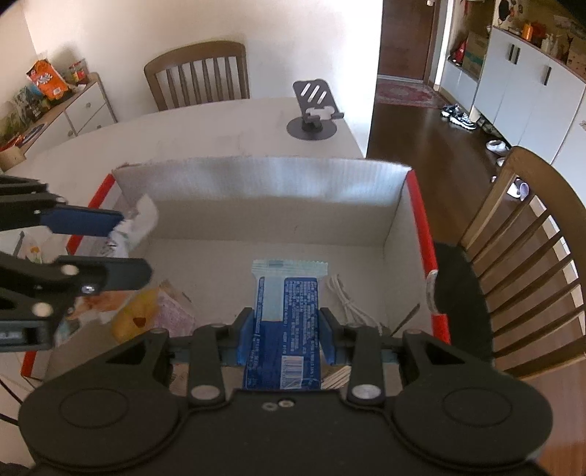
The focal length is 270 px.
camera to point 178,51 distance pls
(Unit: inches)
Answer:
32.9 in
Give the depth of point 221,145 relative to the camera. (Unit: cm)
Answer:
40.8 cm
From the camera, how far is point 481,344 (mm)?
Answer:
484 mm
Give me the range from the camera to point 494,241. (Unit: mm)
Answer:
528 mm
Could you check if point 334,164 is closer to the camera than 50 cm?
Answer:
yes
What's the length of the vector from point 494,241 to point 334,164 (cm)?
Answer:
57.7 cm
